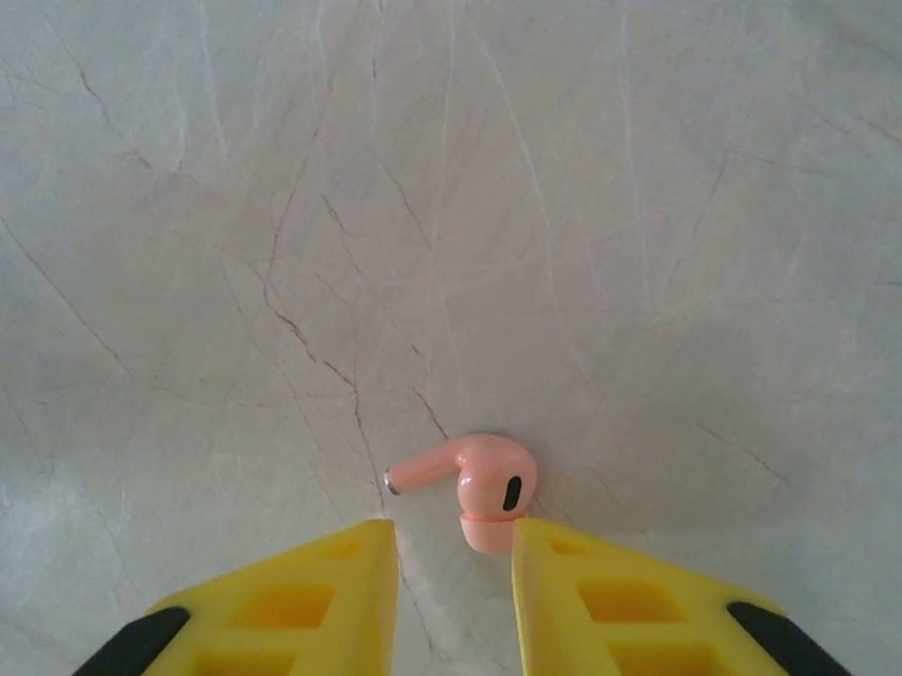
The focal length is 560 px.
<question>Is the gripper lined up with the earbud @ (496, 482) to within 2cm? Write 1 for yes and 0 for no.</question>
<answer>1</answer>
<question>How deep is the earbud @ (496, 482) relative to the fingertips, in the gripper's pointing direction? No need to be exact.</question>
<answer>Approx. 1cm.</answer>
